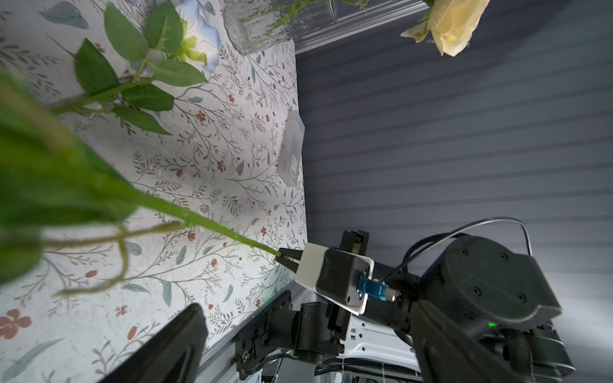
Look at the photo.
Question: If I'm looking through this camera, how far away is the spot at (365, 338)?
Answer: Approx. 356 millimetres

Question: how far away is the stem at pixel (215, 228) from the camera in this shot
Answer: Approx. 325 millimetres

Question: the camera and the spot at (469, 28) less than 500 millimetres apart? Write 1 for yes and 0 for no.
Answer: 1

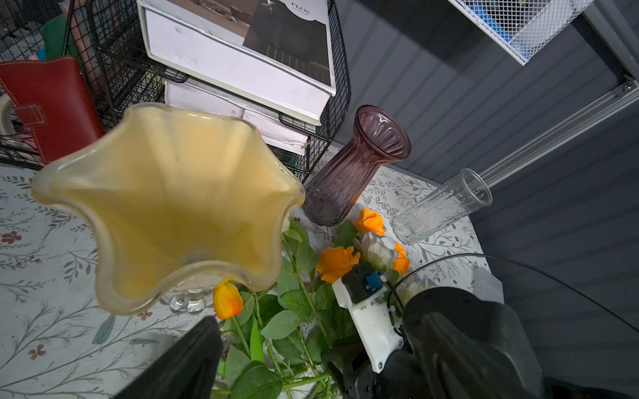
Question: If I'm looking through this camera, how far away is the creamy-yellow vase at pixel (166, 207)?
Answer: Approx. 206 millimetres

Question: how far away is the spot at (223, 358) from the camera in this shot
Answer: Approx. 292 millimetres

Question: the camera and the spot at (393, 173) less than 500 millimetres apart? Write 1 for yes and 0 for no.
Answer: 0

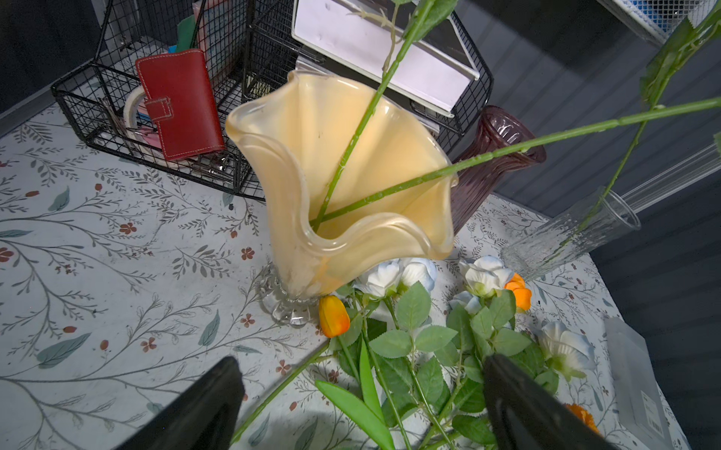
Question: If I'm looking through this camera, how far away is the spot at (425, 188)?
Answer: Approx. 187 millimetres

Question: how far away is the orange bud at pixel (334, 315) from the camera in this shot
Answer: Approx. 288 millimetres

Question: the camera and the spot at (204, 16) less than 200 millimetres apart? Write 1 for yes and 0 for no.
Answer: 0

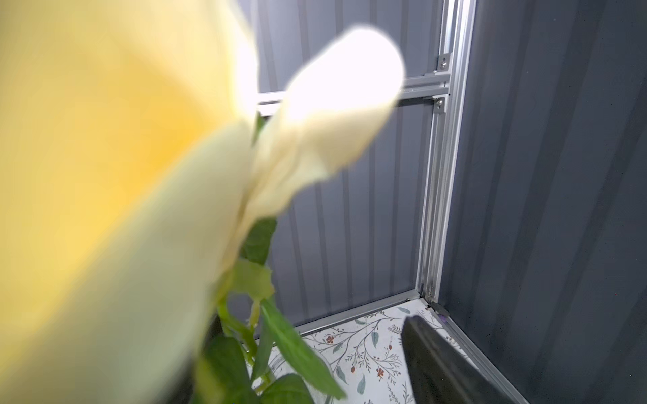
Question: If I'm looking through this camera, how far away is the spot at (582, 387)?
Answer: Approx. 304 millimetres

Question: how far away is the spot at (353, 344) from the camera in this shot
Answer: Approx. 473 millimetres

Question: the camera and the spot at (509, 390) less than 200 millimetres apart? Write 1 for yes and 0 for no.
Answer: 0

